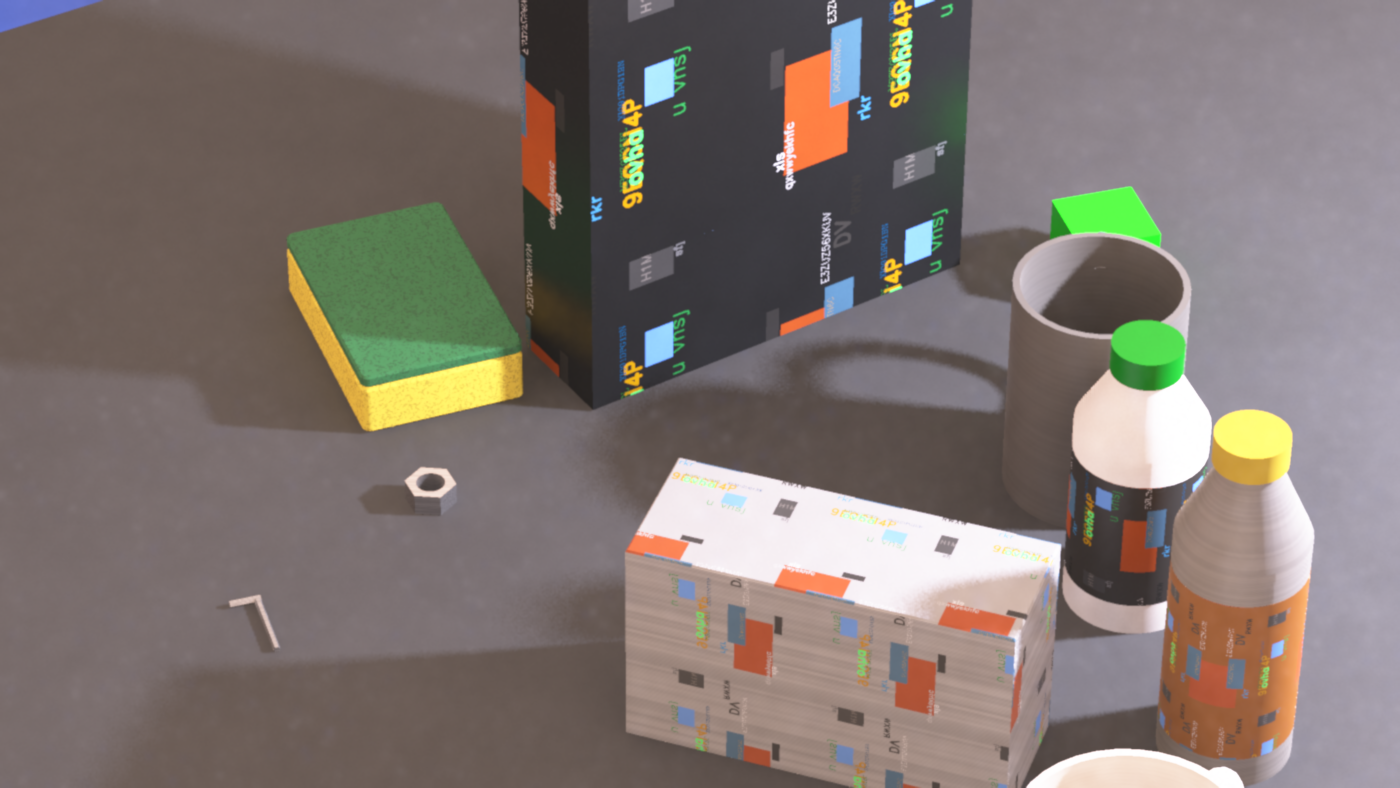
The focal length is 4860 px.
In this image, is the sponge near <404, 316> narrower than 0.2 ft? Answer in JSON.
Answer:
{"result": false}
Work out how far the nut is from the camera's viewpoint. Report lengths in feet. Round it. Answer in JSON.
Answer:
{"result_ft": 7}
